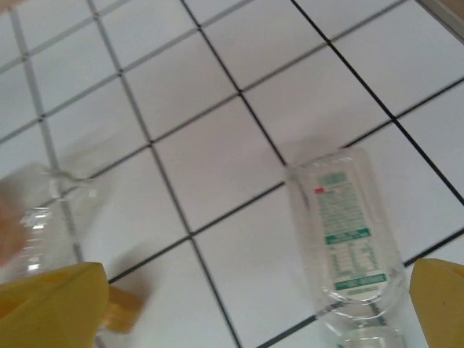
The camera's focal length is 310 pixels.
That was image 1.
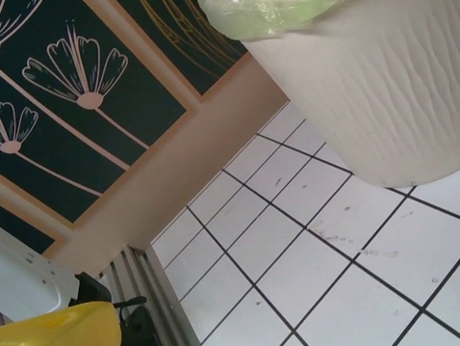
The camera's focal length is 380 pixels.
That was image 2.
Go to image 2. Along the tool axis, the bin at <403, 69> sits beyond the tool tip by 27.1 centimeters.
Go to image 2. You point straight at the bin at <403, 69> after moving 9.8 centimeters to the right and 1.0 centimeters up.
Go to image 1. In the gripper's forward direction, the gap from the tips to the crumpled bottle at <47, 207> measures 17.8 centimeters.
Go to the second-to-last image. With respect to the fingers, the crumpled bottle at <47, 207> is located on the left.
